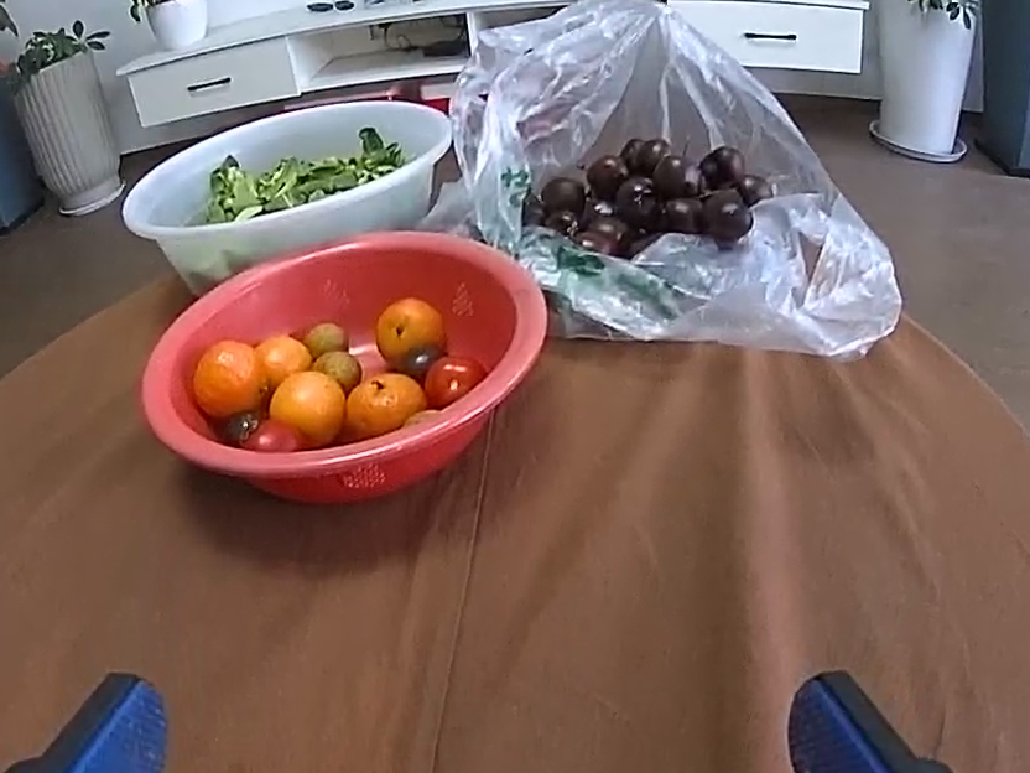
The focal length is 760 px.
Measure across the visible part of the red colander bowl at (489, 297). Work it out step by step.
Real size: about 18.3 cm
Edge pixels: (150, 426), (546, 318)
Apparent size = sqrt((546 - 150)^2 + (426 - 318)^2) = 410 px
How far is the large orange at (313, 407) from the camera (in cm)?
37.5
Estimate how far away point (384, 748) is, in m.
0.252
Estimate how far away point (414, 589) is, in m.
0.304
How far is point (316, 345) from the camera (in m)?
0.407
